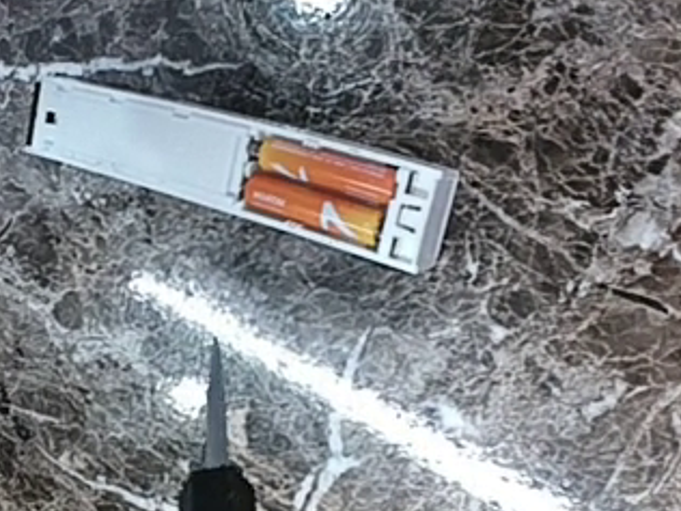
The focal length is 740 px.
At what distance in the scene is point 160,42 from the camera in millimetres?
250

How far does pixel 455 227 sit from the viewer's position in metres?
0.22

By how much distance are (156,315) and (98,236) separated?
3.9 centimetres

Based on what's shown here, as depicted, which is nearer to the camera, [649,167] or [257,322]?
[649,167]

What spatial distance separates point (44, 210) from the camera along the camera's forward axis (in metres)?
0.28

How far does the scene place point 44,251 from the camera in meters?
0.28

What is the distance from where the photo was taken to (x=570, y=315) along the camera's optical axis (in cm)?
20.8

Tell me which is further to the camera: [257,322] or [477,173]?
[257,322]

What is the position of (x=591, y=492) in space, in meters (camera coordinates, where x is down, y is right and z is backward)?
(0.070, 0.078, -0.209)

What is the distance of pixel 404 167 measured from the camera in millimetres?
200

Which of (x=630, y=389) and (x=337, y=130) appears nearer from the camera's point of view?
(x=630, y=389)

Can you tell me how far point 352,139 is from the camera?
22.7 centimetres

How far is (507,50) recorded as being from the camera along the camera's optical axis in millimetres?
206

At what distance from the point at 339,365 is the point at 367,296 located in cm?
2.5

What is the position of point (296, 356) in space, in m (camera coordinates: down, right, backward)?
(0.033, -0.015, -0.243)

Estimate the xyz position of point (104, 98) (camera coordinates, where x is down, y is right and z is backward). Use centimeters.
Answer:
(-5.3, -7.7, -23.3)

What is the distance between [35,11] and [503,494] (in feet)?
0.82

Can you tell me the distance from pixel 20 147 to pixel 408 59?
165 mm

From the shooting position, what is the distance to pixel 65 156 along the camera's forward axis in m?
0.24

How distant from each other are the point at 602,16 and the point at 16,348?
0.26 m

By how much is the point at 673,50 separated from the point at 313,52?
0.11m

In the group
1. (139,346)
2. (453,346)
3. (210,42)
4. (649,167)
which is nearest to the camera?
(649,167)

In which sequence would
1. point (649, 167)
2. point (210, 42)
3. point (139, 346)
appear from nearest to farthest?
point (649, 167) < point (210, 42) < point (139, 346)
